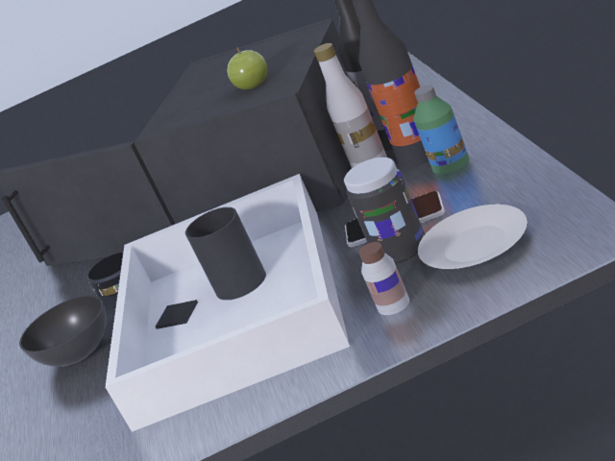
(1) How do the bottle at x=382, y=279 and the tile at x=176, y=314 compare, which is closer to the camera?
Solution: the bottle
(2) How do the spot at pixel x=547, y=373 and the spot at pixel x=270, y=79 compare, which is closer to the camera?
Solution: the spot at pixel x=270, y=79
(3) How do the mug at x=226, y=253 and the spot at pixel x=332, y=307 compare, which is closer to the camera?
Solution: the spot at pixel x=332, y=307
